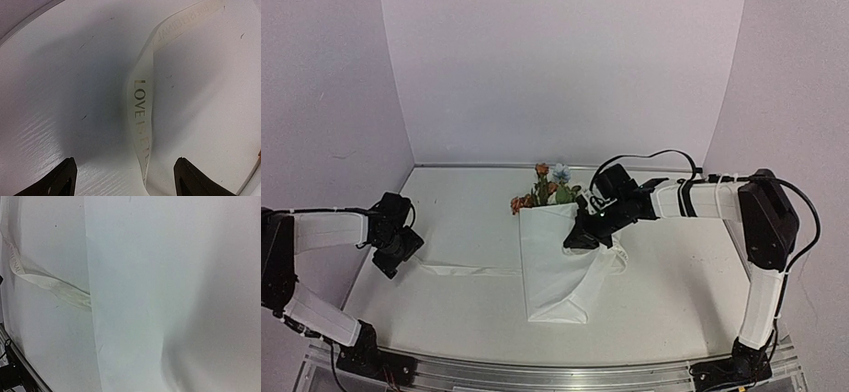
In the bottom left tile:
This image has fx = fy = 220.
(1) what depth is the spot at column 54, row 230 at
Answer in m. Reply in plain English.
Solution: Maybe 0.285 m.
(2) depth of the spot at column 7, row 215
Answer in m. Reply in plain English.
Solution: 0.437 m, roughly.
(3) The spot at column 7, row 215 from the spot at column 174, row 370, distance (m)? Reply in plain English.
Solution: About 0.493 m apart.
